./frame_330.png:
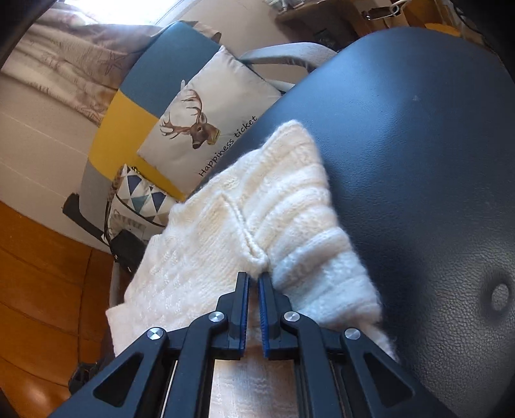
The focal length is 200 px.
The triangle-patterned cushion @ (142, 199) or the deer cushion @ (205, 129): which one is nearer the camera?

the deer cushion

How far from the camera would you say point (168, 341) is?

0.064 meters

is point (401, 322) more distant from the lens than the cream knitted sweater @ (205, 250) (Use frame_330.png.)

no

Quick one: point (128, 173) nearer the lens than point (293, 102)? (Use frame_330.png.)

no

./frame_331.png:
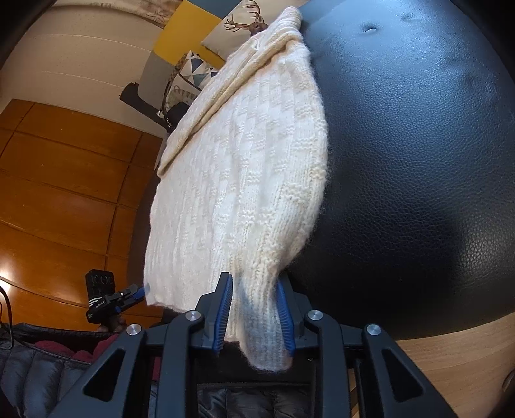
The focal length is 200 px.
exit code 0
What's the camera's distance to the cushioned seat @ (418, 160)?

0.075 meters

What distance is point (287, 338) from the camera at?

0.073 meters

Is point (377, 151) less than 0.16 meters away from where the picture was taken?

yes

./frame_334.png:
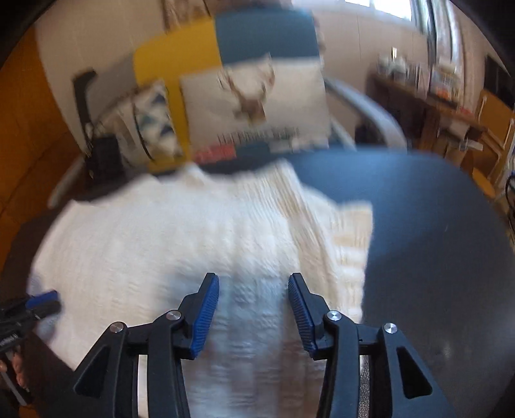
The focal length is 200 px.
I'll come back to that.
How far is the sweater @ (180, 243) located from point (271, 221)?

0.075 meters

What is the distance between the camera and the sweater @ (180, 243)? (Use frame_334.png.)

0.152 meters

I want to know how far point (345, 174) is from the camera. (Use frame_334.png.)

0.214 meters

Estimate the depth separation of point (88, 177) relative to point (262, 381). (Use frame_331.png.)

0.926 meters

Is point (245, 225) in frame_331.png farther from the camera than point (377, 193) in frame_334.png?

no

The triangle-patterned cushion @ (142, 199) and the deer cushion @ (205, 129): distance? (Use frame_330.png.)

0.381 meters

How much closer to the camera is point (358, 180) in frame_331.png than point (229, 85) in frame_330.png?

0.405 meters

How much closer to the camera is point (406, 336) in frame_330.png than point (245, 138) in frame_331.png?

0.125 meters

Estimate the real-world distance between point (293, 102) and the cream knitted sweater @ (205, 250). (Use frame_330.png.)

0.203 meters

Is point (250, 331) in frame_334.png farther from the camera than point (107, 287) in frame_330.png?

no

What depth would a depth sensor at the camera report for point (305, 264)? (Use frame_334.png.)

0.122 meters

